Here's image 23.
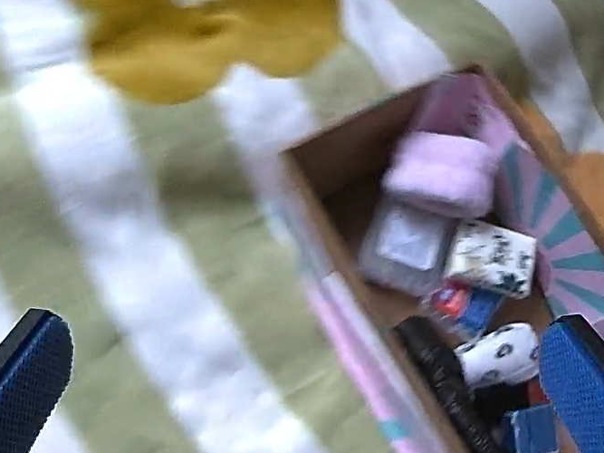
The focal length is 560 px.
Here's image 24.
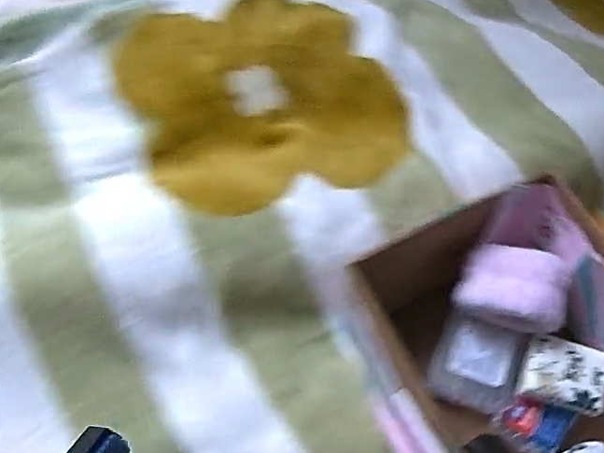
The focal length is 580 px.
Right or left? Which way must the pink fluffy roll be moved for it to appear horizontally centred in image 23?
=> Left
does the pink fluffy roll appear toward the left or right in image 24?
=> Right
